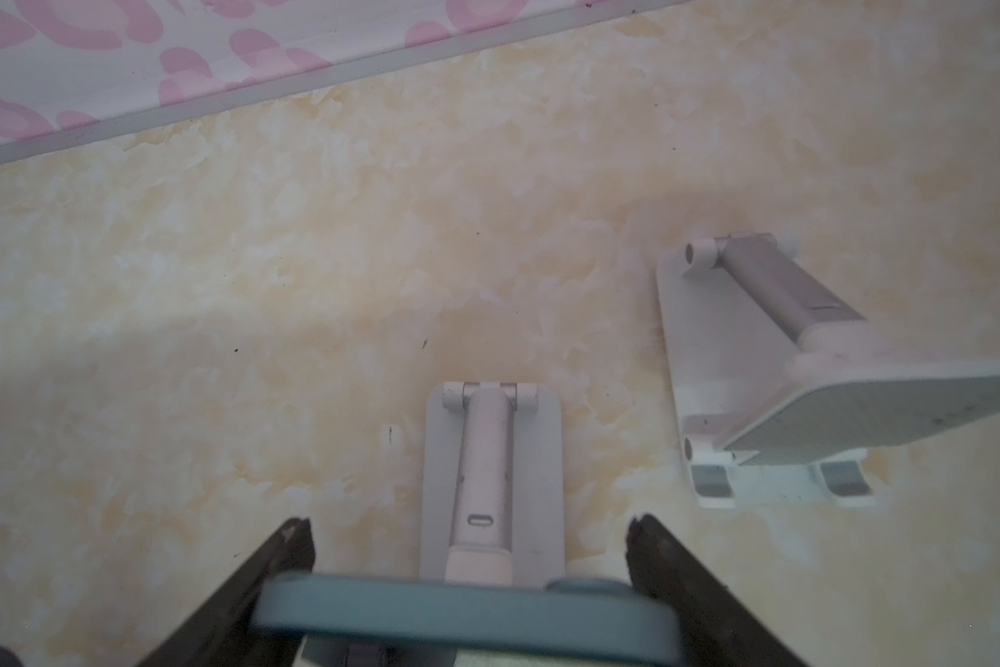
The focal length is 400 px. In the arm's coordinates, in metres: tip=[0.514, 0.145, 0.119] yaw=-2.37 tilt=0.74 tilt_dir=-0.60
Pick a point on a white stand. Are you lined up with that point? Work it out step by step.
White stand: at (797, 389)
Spot straight below the gripper: (463, 540)
Error right in the image: about 0.084 m
Error up in the image: about 0.033 m
Image right, in the arm's axes = (cos(yaw), sin(yaw)) = (cos(-2.37), sin(-2.37)) = (-0.717, -0.697)
Image up, in the arm's axes = (-sin(yaw), cos(yaw)) = (0.697, -0.717)
Move = error right * image right + error up * image up = 0.084 * (-0.717, -0.697) + 0.033 * (0.697, -0.717) = (-0.037, -0.082) m
Goal = tip + move = (0.514, 0.145) + (-0.037, -0.082) = (0.477, 0.063) m
Length of the move = sqrt((-0.037)^2 + (-0.082)^2) = 0.090 m
Lined up (within 0.02 m)? 0.090 >= 0.02, so no
